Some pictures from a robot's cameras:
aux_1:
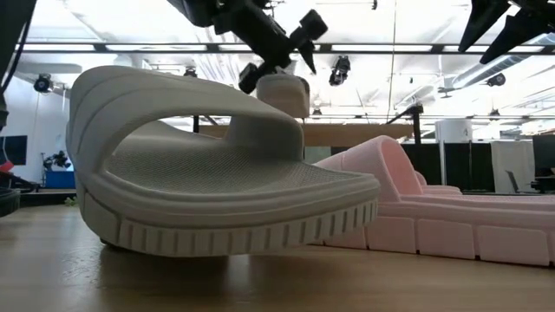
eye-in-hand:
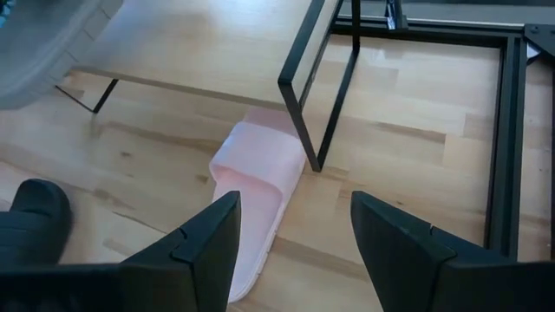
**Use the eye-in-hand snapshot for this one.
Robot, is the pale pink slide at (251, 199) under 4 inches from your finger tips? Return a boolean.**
False

